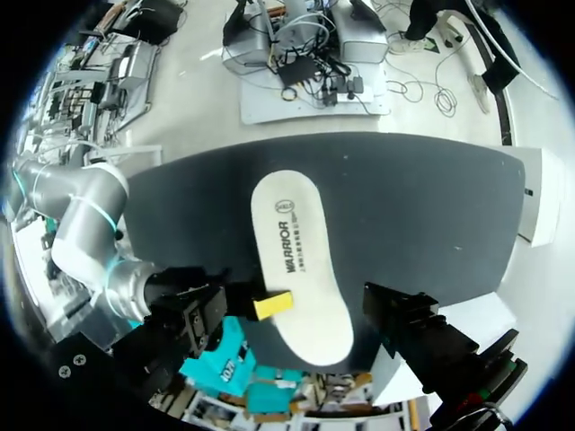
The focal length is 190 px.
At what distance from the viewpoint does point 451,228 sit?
0.274m

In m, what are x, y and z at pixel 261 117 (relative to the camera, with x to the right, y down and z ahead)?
(-0.164, -0.554, 0.904)

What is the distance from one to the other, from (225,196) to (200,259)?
0.181m

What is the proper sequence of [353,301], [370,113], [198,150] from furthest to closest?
[198,150]
[370,113]
[353,301]

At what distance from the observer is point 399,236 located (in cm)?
30.4

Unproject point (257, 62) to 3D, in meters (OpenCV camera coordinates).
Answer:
(-0.174, -0.784, 0.687)

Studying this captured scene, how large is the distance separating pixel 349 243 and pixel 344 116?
0.846 metres

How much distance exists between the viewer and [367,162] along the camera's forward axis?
0.280 meters

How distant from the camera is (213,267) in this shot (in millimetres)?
410

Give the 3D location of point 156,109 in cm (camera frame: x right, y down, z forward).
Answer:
(-111.0, -90.5, 105.6)

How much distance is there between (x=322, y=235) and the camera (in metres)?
0.167

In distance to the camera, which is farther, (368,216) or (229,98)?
(229,98)

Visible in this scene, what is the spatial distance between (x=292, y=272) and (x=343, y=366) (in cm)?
51.3

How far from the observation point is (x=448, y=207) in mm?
266

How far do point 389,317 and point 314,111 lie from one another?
3.189 feet

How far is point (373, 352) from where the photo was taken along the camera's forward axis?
16.01 inches

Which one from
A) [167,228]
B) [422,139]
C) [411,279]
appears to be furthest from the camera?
[167,228]

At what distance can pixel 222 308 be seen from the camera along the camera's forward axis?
9.5cm

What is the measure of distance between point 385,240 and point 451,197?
0.158m

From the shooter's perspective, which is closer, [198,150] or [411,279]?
[411,279]

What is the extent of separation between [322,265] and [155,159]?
5.063 ft

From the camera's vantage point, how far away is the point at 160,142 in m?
1.134

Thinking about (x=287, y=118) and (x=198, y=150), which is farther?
(x=198, y=150)
